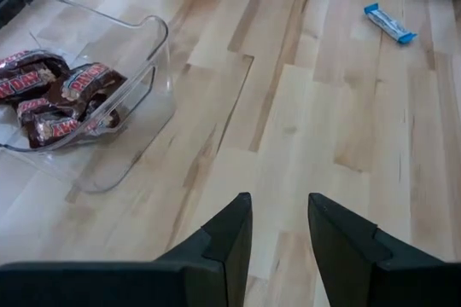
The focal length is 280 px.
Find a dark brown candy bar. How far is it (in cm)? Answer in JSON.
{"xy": [25, 84], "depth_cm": 30.8}
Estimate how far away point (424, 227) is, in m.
0.289
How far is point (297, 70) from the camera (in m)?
0.391
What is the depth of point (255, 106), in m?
0.354
